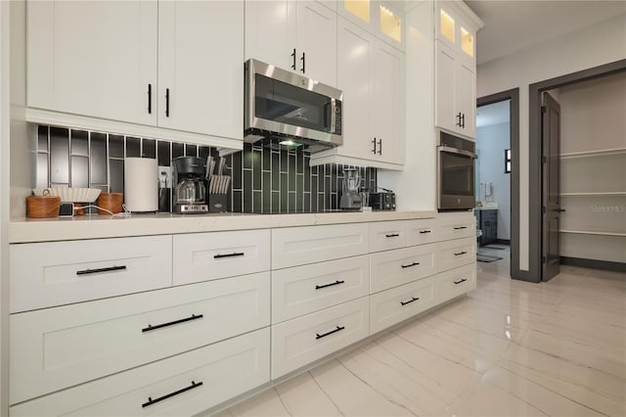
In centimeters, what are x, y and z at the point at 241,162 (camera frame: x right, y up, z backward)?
(-51, 33, -202)

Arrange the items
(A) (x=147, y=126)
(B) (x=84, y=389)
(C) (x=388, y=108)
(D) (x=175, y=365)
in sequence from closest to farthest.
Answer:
(B) (x=84, y=389) < (D) (x=175, y=365) < (A) (x=147, y=126) < (C) (x=388, y=108)

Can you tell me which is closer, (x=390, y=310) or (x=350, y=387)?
(x=350, y=387)

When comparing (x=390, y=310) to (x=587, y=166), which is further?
(x=587, y=166)

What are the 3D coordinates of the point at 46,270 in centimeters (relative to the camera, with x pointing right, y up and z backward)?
(-86, -20, -92)

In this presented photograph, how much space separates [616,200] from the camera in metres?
4.14

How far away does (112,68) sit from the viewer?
132 cm

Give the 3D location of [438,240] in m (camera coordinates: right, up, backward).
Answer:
(1.12, -0.28, -2.54)

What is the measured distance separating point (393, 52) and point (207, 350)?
275 centimetres

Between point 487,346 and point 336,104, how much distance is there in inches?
79.3

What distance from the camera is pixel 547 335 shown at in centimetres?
214

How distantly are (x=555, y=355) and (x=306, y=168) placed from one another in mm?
2150

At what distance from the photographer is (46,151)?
1.39 m

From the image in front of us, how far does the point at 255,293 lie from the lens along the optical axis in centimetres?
138

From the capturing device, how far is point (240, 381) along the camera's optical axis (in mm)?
1328

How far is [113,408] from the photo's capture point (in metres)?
1.03

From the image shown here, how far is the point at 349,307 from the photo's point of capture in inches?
70.4

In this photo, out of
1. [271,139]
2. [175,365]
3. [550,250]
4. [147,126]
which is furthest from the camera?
[550,250]

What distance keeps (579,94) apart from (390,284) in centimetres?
485

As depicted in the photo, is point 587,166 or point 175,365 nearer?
point 175,365

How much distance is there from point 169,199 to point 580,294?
4.20 metres

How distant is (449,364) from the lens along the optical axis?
174 centimetres

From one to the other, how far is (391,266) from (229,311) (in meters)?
1.23
